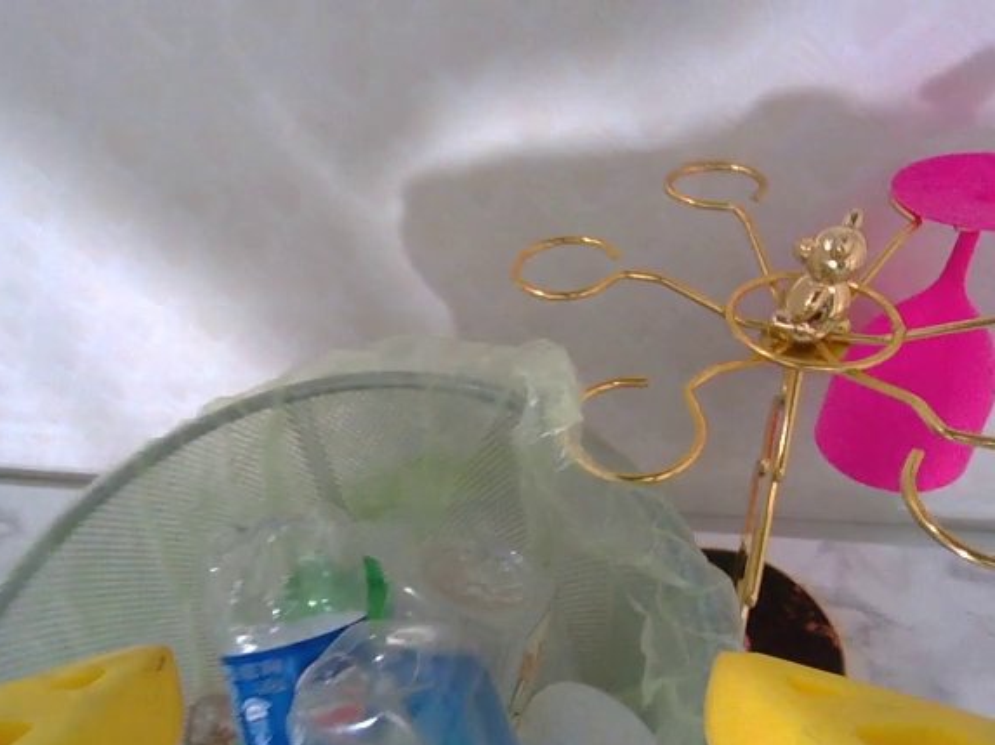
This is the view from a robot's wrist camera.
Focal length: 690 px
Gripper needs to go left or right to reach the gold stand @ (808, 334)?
right
